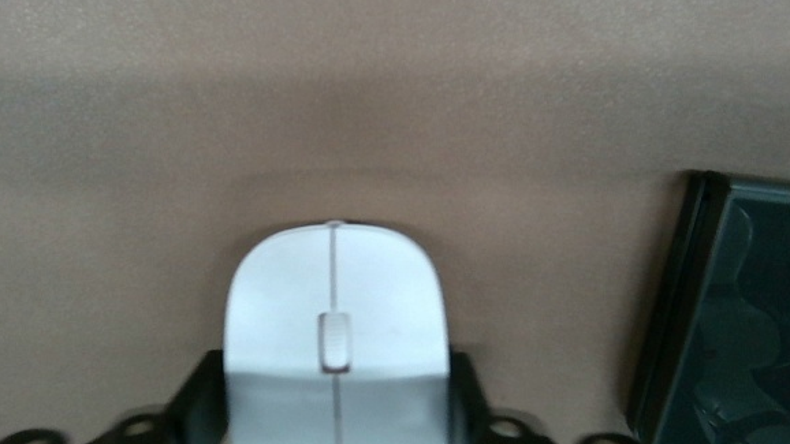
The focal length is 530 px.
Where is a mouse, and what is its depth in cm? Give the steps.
Location: (336, 331)
Edges: (224, 369), (448, 369)
Apparent size = 448 - 224 = 224 px
True size ≈ 5.7 cm
Depth = focal length × true size / apparent size = 530 × 5.7 / 224 = 13.5 cm
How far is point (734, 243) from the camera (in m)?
0.13
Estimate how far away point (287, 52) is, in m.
0.13
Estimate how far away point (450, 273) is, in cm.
14.5
